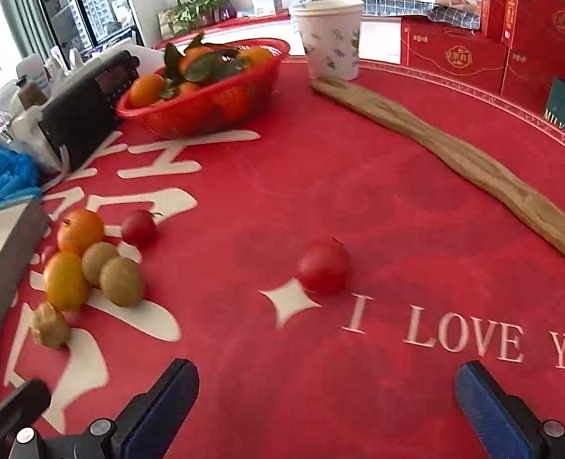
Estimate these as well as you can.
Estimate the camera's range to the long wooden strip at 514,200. ~141 mm.
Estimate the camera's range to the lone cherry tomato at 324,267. ~128 mm.
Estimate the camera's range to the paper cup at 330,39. ~253 mm.
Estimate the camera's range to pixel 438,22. ~1006 mm.
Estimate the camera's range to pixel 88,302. ~166 mm.
